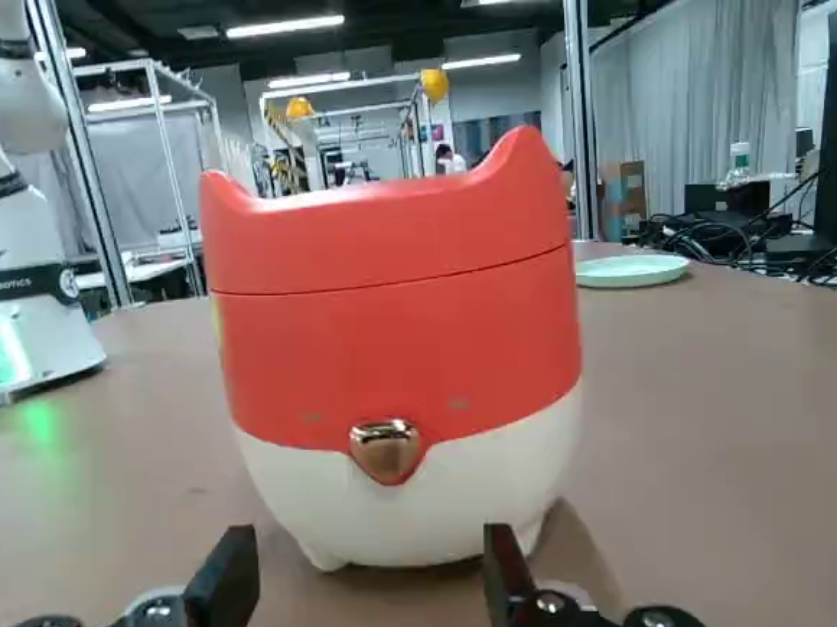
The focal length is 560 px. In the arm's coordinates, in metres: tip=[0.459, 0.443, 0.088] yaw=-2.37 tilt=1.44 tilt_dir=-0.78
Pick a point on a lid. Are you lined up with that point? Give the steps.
Lid: at (378, 234)
Spot straight below the gripper: below the picture
Gap right in the picture ≈ 0.009 m
Gap up in the picture ≈ 0.060 m
Picture right, in the arm's axes = (cos(yaw), sin(yaw)) = (cos(-2.37), sin(-2.37)) = (-0.717, -0.697)
Picture up, in the arm's axes = (-sin(yaw), cos(yaw)) = (0.697, -0.717)
Move = gap right × picture right + gap up × picture up = 0.009 × (-0.717, -0.697) + 0.060 × (0.697, -0.717) = (0.035, -0.049) m
Target = tip + move = (0.459, 0.443) + (0.035, -0.049) = (0.494, 0.394) m
Distance to move = √(0.035² + (-0.049)²) = 0.060 m
Lined up (within 0.02 m)? 0.060 ≥ 0.02, so no
